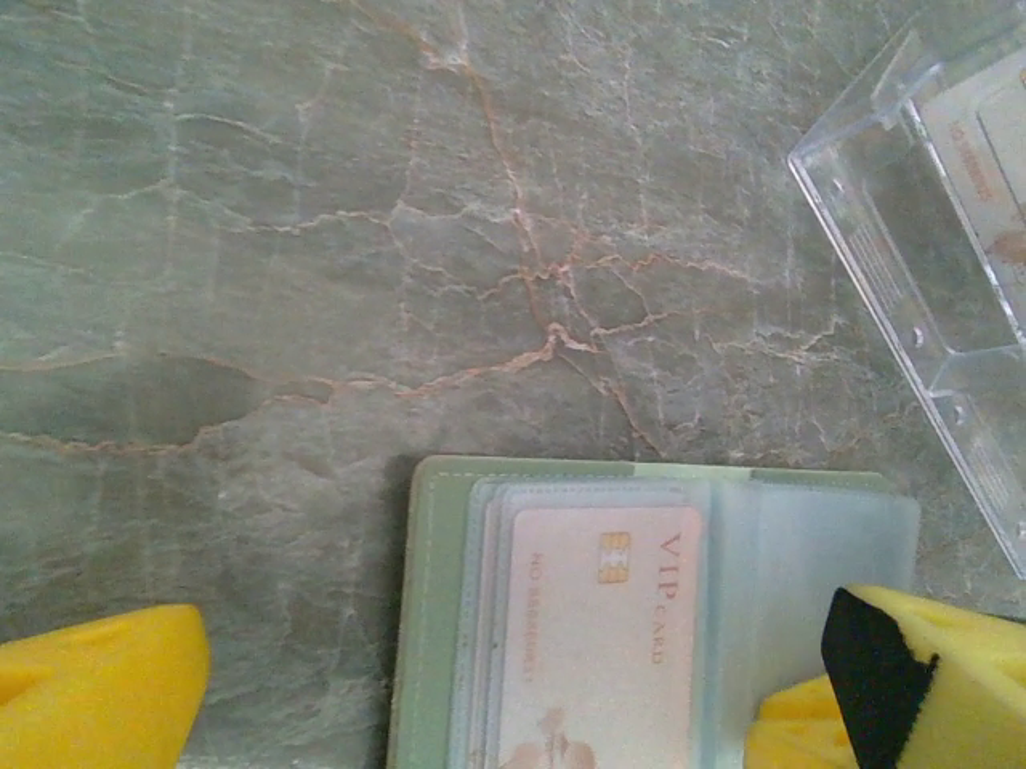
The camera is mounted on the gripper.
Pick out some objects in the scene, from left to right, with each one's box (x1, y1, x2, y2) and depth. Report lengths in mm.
1. pink VIP card: [497, 506, 702, 769]; 141 mm
2. clear plastic case: [789, 0, 1026, 578]; 195 mm
3. pink VIP card: [922, 50, 1026, 293]; 180 mm

